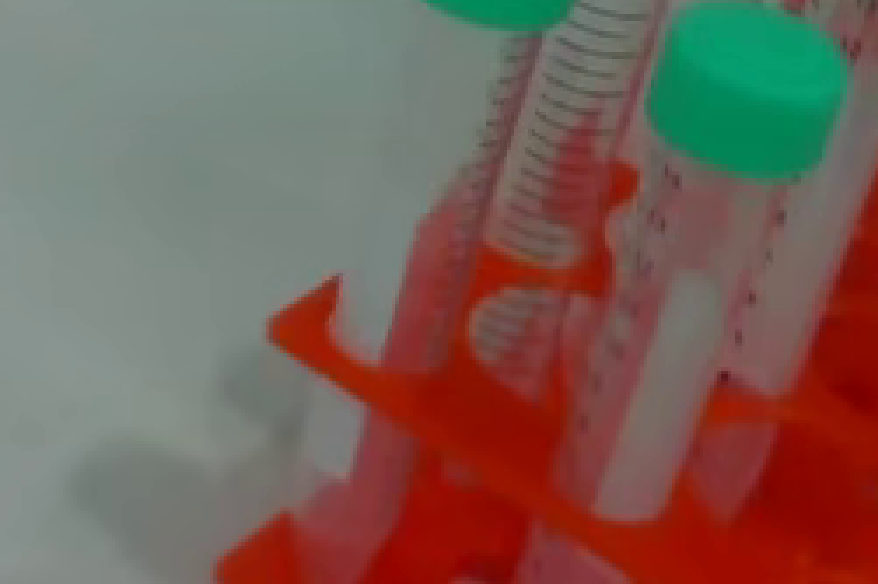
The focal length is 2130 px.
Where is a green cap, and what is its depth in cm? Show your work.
Location: (750, 82)
Edges: (661, 60), (834, 118)
Apparent size = sqrt((834 - 661)^2 + (118 - 60)^2) = 182 px
Physical size: about 2.0 cm
Distance = focal length * physical size / apparent size = 2130 * 2.0 / 182 = 23.4 cm
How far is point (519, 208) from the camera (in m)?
0.29
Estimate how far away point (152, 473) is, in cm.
32.6
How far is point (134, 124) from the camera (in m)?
0.40
